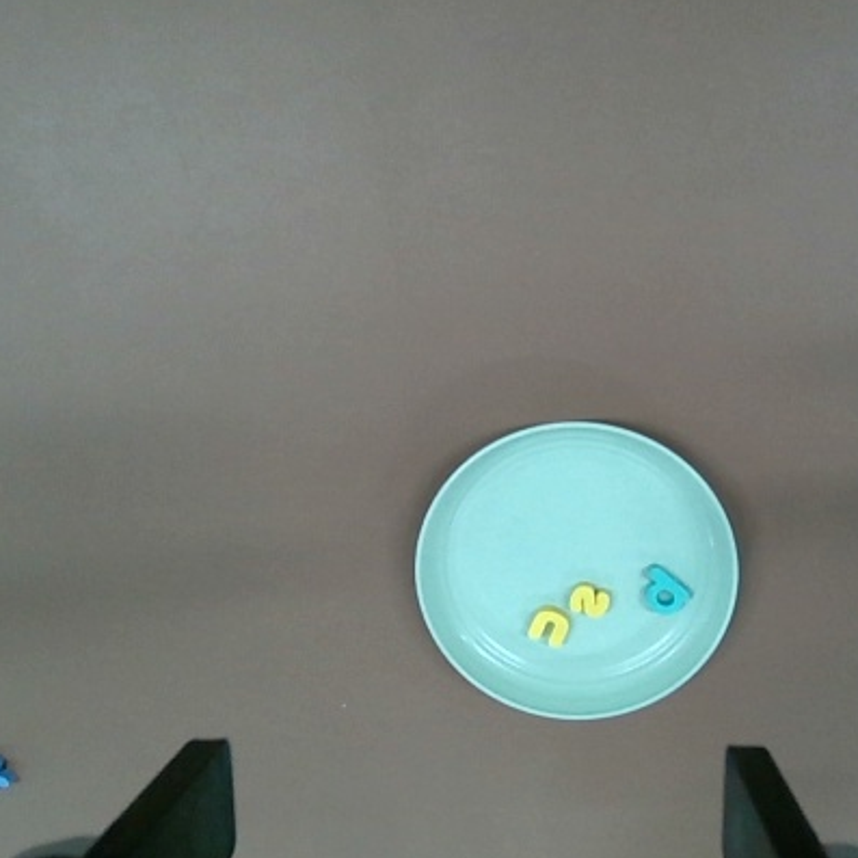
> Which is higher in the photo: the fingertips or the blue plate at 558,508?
the blue plate at 558,508
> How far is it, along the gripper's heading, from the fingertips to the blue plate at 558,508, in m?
0.361
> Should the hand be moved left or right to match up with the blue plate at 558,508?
right
